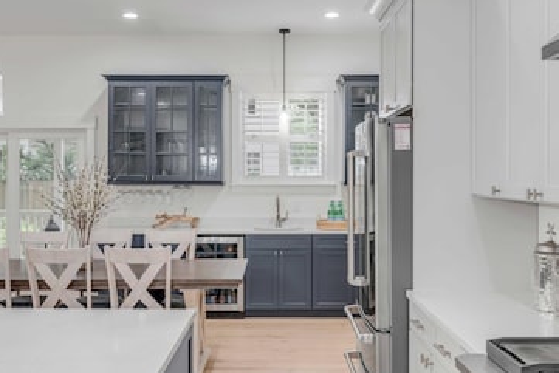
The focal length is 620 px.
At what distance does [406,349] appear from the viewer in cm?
307

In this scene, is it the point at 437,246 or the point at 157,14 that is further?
the point at 157,14

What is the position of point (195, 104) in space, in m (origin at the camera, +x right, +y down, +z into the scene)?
(-0.85, -0.83, 6.21)

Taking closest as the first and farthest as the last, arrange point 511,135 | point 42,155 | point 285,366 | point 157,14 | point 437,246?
point 511,135 < point 437,246 < point 285,366 < point 157,14 < point 42,155

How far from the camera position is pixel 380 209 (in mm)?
3061

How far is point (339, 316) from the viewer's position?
6.08 meters

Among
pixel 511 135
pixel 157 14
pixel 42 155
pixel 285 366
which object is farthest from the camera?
pixel 42 155

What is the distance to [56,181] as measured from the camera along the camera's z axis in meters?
6.61

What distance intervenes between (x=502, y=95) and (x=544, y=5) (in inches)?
18.7

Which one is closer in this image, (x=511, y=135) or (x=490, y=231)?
(x=511, y=135)

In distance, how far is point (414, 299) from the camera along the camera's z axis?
2.92 metres

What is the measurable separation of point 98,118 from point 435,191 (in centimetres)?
451

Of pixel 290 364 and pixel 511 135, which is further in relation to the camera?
pixel 290 364

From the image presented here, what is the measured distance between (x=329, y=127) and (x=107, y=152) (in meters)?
2.35

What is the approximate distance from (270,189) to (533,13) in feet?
14.7

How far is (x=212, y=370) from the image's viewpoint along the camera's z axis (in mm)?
4492

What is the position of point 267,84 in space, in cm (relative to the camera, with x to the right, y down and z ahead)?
(-14, -110, 659)

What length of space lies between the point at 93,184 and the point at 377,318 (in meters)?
2.11

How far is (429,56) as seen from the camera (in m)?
3.01

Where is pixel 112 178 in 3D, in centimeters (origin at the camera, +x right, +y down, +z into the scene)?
(-172, -8, 631)

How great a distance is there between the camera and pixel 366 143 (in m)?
3.26

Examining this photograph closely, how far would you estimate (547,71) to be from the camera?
2212 mm

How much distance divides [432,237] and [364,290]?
1.82 ft
